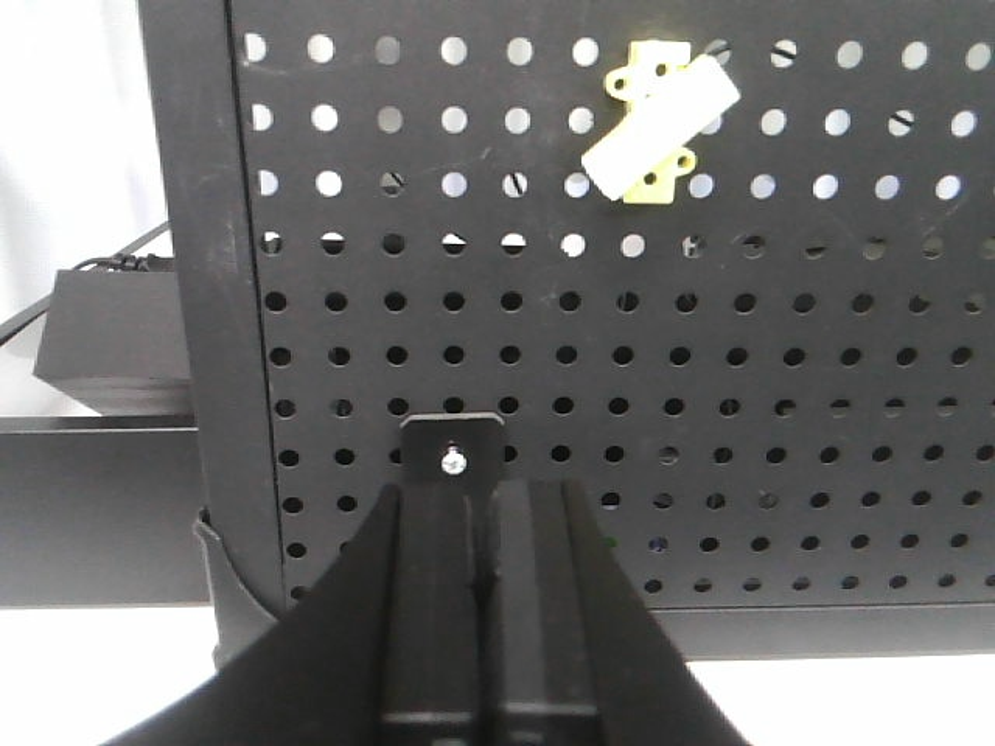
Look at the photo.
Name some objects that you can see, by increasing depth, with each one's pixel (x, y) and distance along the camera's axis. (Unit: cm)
- black metal bracket: [470, 606], 8.2 cm
- black perforated metal panel: [771, 384], 21.4 cm
- black box: [114, 342], 25.8 cm

